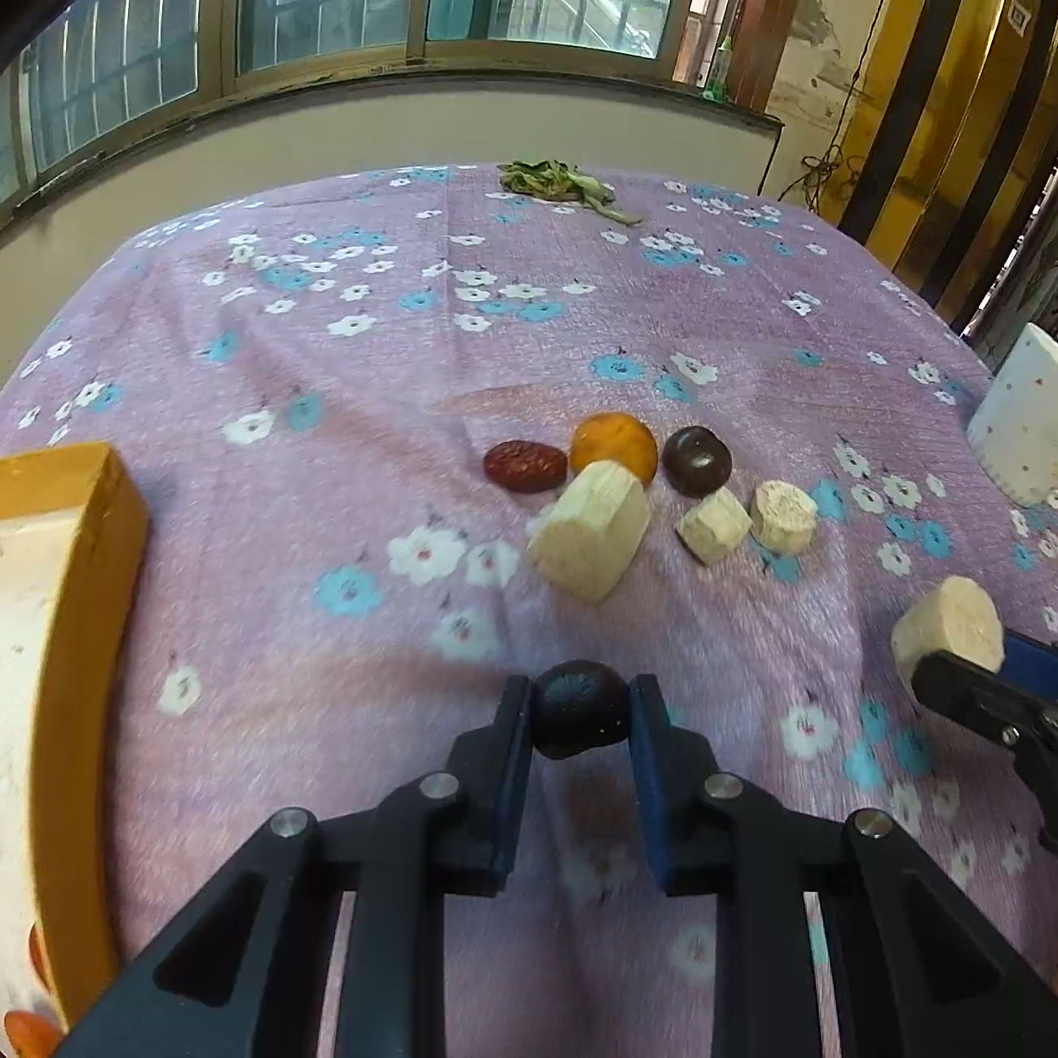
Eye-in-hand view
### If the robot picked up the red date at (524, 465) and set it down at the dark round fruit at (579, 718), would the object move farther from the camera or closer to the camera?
Closer

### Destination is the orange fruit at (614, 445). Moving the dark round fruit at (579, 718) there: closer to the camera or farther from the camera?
Farther

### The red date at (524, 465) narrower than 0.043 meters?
Yep

